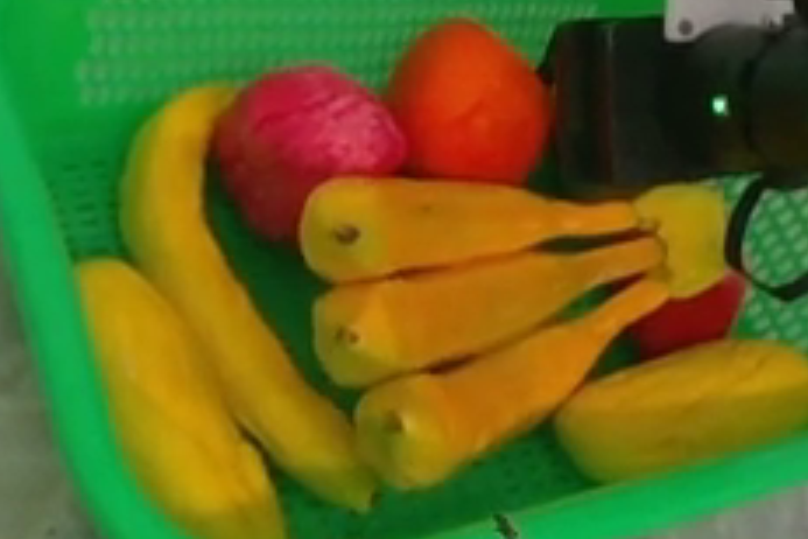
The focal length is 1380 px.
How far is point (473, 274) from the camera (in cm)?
48.9
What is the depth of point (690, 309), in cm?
56.5
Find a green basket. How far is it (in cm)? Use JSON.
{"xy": [89, 12], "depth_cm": 50.0}
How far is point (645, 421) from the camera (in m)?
0.531
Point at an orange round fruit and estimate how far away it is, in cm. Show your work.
Location: (470, 103)
Opposite edges: (389, 94), (549, 106)
Size in the image = sqrt((549 - 389)^2 + (106 - 94)^2) = 160 px
Physical size: about 6.4 cm
Depth = focal length * physical size / size in the image = 1380 * 6.4 / 160 = 55.2 cm
